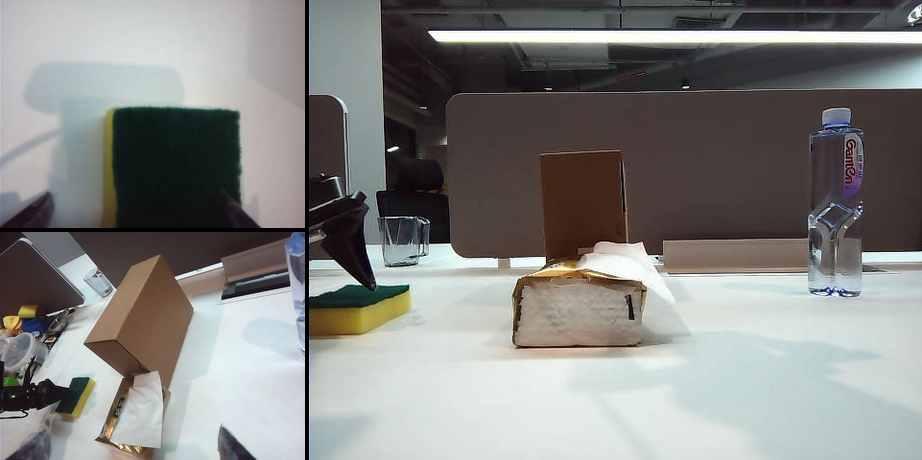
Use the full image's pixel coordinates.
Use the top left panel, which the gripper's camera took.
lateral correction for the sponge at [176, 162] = right
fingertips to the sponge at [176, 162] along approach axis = 0.4 in
